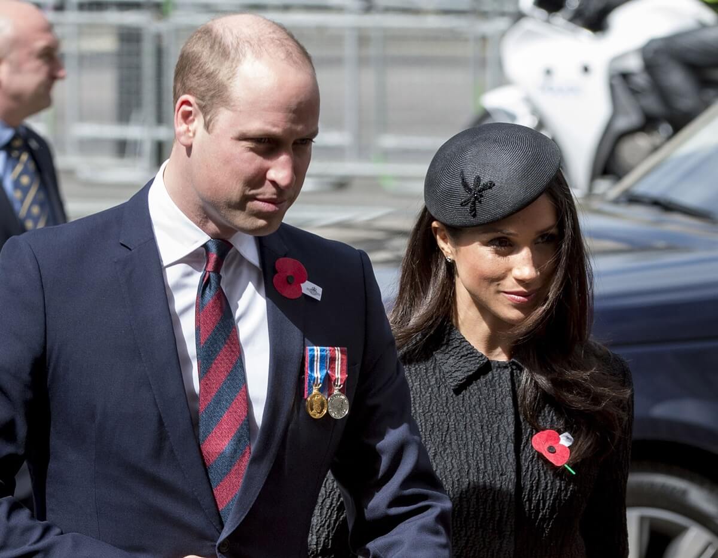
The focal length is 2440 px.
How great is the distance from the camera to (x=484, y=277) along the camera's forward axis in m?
5.70

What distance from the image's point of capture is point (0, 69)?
9.96m

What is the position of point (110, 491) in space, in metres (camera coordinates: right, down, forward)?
(-0.42, 0.36, 4.14)

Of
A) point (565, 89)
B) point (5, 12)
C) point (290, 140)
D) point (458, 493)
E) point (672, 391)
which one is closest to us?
point (290, 140)

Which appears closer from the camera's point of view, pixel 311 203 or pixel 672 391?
pixel 672 391

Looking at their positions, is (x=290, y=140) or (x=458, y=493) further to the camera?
(x=458, y=493)

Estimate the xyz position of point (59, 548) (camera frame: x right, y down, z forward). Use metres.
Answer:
(-0.50, 0.45, 4.07)

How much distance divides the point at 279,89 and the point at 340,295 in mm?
677

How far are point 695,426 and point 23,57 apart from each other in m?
3.74

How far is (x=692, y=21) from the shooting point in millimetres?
18219

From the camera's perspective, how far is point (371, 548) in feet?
15.3

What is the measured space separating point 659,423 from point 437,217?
1909mm

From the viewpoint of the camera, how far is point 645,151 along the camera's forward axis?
1767cm

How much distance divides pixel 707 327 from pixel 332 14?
1431 cm

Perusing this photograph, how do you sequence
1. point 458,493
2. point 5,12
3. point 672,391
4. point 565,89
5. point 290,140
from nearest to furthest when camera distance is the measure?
1. point 290,140
2. point 458,493
3. point 672,391
4. point 5,12
5. point 565,89

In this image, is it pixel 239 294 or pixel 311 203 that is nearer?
pixel 239 294

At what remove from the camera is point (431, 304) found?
19.5 ft

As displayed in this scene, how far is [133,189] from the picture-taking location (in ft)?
70.3

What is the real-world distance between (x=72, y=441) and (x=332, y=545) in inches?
61.0

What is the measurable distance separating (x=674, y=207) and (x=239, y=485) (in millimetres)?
6071

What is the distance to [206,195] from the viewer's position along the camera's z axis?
416 cm

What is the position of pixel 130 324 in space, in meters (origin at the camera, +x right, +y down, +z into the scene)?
(-0.39, 0.08, 4.16)

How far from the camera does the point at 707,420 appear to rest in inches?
294
